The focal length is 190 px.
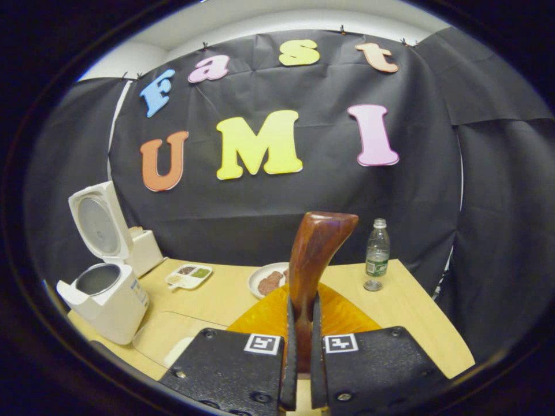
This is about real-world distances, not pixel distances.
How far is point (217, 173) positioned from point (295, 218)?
1.290 feet

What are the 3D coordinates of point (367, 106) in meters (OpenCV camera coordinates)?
(0.373, -0.506, 0.624)

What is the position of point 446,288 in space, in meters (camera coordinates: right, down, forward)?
(0.927, 0.516, 0.615)

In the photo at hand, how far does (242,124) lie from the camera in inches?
28.43

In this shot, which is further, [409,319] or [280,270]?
[280,270]

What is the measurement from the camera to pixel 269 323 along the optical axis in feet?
0.271

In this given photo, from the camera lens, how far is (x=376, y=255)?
407 mm

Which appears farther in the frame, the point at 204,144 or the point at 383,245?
the point at 204,144

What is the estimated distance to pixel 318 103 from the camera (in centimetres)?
67.8

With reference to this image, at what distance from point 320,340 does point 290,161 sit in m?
0.719

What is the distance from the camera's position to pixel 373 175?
0.675 m

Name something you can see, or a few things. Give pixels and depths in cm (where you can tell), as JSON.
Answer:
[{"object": "clear container", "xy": [171, 337]}, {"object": "small white appliance", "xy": [146, 248], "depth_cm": 63.1}, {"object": "open rice cooker", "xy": [110, 301]}, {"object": "plastic bottle", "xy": [377, 253], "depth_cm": 40.6}, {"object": "table", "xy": [415, 312], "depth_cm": 28.2}, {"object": "wooden spoon", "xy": [316, 248], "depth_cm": 9.1}]

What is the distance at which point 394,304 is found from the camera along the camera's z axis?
34.1 centimetres

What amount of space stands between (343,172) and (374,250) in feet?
1.317

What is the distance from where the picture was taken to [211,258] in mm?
801

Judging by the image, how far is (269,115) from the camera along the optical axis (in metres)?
0.708

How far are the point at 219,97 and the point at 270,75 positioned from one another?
10.49 inches

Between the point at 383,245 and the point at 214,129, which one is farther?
the point at 214,129
